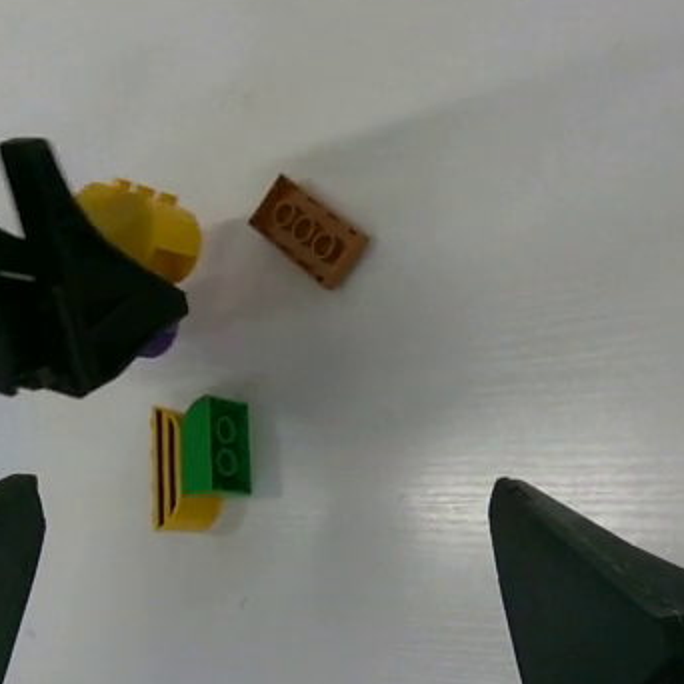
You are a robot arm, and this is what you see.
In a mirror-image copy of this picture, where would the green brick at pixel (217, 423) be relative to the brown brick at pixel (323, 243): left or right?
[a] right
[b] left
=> a
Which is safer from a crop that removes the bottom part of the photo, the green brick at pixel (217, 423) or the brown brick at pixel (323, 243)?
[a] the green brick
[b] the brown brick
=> b
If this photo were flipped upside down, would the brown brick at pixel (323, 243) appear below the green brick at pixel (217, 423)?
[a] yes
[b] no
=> a
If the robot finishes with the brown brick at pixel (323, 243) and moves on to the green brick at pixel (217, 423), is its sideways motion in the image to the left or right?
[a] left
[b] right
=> a
